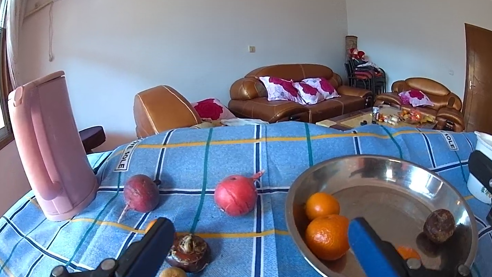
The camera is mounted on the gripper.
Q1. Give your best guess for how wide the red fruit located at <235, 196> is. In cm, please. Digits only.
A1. 5.0

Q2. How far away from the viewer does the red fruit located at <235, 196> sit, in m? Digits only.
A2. 0.225

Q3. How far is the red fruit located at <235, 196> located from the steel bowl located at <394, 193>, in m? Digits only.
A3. 0.222

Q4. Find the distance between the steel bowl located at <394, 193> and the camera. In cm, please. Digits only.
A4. 25.3

